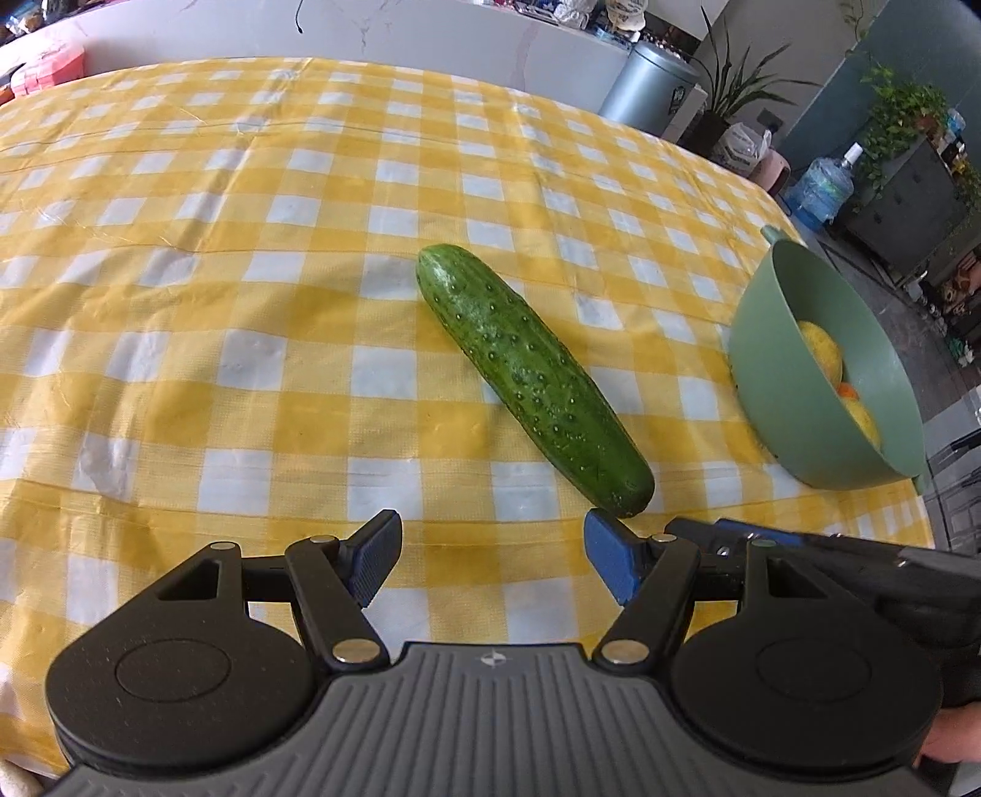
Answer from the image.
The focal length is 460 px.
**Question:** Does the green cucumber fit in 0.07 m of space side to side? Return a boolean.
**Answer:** true

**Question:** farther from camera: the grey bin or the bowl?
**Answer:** the grey bin

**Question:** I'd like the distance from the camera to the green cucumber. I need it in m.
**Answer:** 0.195 m

